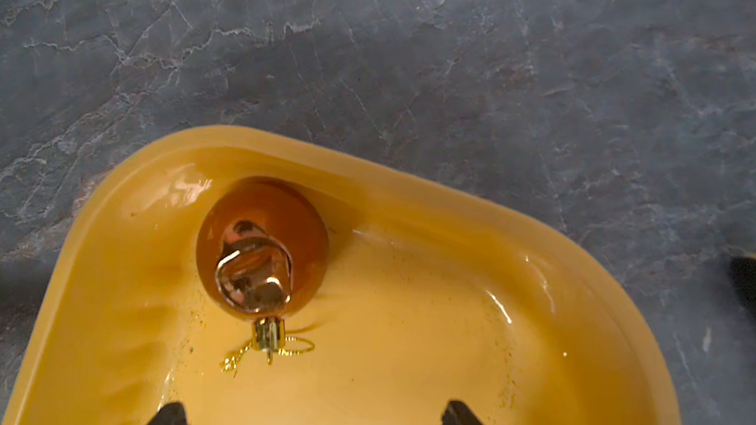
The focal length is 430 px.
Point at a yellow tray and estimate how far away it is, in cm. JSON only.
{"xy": [466, 306], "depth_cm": 16.0}
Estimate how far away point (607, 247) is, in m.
0.157
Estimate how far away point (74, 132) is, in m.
0.206
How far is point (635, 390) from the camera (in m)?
0.098
